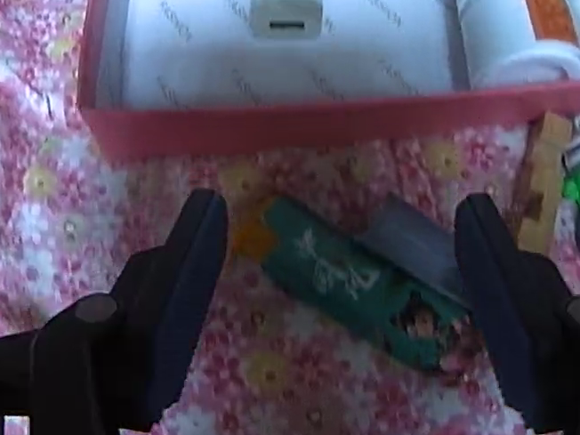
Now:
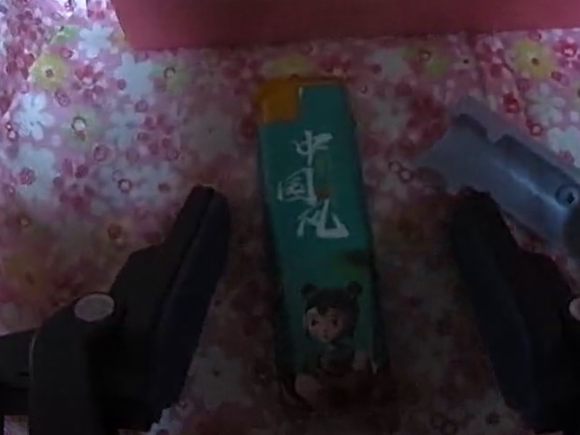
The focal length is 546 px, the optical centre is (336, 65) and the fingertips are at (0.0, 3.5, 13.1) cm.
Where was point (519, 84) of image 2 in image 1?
[432, 183]
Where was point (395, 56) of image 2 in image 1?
[327, 164]
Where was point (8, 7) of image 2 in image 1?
out of view
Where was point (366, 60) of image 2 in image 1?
[303, 168]
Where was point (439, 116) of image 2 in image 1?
[363, 216]
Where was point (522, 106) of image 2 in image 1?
[434, 203]
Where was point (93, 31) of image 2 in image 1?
[73, 142]
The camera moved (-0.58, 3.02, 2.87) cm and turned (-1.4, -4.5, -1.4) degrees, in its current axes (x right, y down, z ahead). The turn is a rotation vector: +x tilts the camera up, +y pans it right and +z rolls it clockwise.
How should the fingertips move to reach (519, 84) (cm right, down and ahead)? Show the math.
Same point in image 1: (432, 183)
Lens distortion: small
With the camera's turn undone = (432, 183) rotated by (1.4, 4.5, 1.4) degrees = (474, 174)
Shift in y = 174 − 84 = 90 px
Pixels from centre = 174 − 65 = 109 px
Depth = (focal length × move down − pixels from centre × move ahead) ÷ shift = (546 × 3.02 − 109 × 2.87) ÷ 90 = (1648.92 − 312.83) ÷ 90 = 1336.09 ÷ 90 = 14.8 cm
Right of the camera ≈ 5.2 cm
Down from the camera ≈ 0.5 cm
Offset = (right, down, depth) − fingertips = (5.2, 0.5, 14.8) − (0.0, 3.5, 13.1) = (5.2, -3.0, 1.7) cm
Between the fingers? no
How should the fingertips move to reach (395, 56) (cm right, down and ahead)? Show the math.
Same point in image 1: (327, 164)
Lens distortion: small
With the camera's turn undone = (327, 164) rotated by (1.4, 4.5, 1.4) degrees = (368, 151)
Shift in y = 151 − 56 = 95 px
Pixels from centre = 151 − 65 = 86 px
Depth = (focal length × move down − pixels from centre × move ahead) ÷ shift = (546 × 3.02 − 86 × 2.87) ÷ 95 = (1648.92 − 246.82) ÷ 95 = 1402.1 ÷ 95 = 14.8 cm
Right of the camera = (x − centre x) × depth ÷ focal length = (395 − 336) × 14.8 ÷ 546 = 1.6 cm
Down from the camera = (y − centre y) × depth ÷ focal length = (56 − 65) × 14.8 ÷ 546 = -0.2 cm
Offset = (right, down, depth) − fingertips = (1.6, -0.2, 14.8) − (0.0, 3.5, 13.1) = (1.6, -3.7, 1.7) cm
Between the fingers? no
